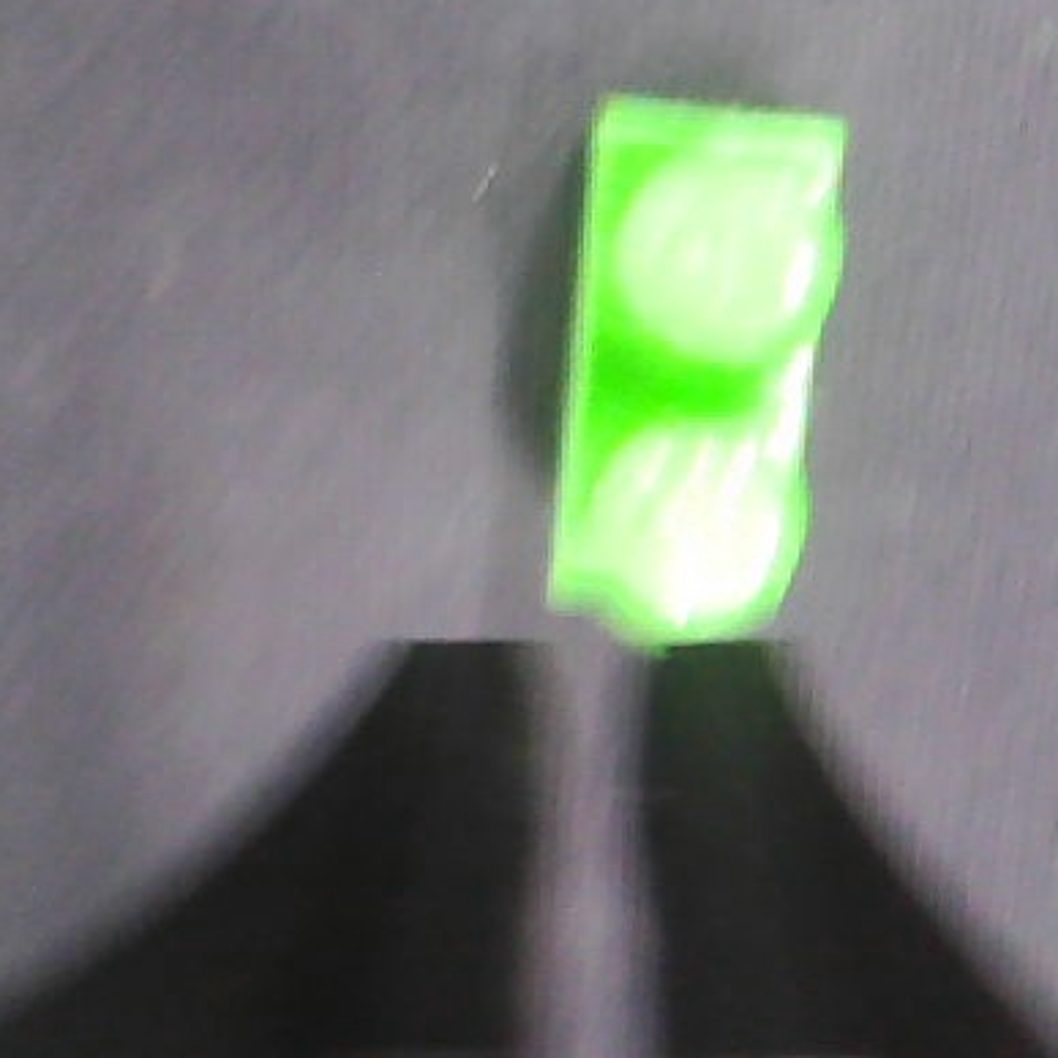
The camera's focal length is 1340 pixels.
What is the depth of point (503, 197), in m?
0.195
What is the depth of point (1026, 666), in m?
0.214
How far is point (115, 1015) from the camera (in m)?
0.063
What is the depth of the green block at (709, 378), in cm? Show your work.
Real size ~ 3.0 cm
Endpoints: (568, 364), (809, 388)
Apparent size = sqrt((809 - 568)**2 + (388 - 364)**2) = 242 px
Depth = focal length * real size / apparent size = 1340 * 3.0 / 242 = 16.6 cm
